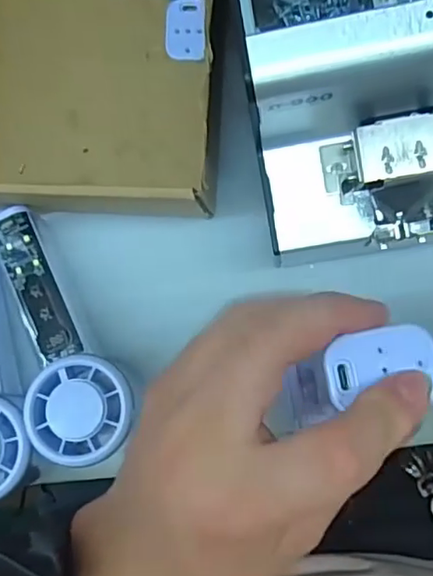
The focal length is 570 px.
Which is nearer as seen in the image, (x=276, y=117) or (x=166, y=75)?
(x=276, y=117)

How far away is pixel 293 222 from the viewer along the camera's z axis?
371mm

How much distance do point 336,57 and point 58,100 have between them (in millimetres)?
219

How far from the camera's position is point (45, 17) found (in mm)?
375

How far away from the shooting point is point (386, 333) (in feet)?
0.657

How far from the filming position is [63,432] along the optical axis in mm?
298

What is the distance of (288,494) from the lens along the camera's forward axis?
16.7 cm

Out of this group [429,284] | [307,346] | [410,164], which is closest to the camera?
[307,346]

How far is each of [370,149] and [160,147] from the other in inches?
5.93

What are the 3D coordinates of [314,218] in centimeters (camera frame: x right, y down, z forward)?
(6.4, -4.5, 37.0)

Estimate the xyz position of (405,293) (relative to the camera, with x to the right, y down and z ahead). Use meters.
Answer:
(0.119, 0.004, 0.355)

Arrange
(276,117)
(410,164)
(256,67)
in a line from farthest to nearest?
1. (276,117)
2. (410,164)
3. (256,67)

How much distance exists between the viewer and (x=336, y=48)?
216 millimetres

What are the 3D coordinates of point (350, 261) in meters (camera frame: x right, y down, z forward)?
(0.085, -0.017, 0.360)

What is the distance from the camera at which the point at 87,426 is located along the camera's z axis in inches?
11.62

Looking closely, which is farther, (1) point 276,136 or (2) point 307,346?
(1) point 276,136

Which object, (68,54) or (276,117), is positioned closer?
(276,117)

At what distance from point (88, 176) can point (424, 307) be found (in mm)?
226

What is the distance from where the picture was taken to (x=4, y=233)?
337mm

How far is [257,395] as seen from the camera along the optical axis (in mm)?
186

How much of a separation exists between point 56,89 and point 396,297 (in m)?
0.256

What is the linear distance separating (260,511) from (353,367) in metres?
0.061

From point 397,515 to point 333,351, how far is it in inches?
9.93
